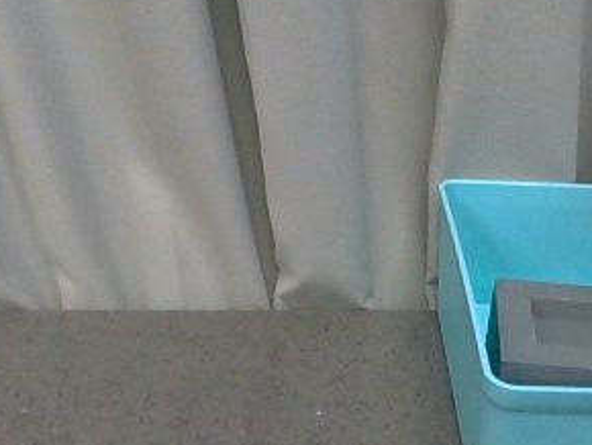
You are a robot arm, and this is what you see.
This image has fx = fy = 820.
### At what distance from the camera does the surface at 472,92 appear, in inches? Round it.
22

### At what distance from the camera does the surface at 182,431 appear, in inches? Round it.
20

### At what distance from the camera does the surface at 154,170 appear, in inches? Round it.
23

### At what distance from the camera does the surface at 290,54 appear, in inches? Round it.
20

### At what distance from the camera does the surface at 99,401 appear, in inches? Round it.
21

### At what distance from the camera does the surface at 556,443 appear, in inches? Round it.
15

